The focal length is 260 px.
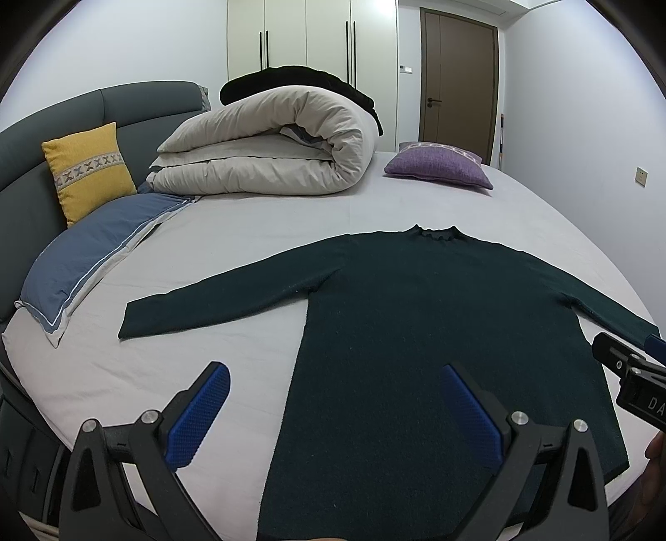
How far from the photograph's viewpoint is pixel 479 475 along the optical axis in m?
0.151

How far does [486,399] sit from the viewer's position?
0.075 meters

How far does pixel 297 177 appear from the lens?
692 millimetres

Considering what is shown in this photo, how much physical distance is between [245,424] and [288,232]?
418 mm

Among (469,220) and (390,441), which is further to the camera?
(469,220)

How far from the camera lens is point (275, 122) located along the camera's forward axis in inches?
25.56

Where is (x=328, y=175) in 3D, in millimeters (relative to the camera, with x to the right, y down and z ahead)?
(-15, -319, 675)

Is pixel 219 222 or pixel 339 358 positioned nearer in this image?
pixel 339 358

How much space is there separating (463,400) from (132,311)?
466 millimetres

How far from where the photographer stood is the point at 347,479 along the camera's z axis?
0.171 metres

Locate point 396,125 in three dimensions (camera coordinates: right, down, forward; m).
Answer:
(0.572, -1.476, 1.918)

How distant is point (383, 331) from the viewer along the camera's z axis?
0.963 feet

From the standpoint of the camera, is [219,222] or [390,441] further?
[219,222]

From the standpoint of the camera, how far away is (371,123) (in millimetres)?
860

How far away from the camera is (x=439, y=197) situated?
0.716 m

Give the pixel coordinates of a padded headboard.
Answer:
(137, 104)

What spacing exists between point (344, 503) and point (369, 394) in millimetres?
108

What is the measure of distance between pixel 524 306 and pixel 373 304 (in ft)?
0.787
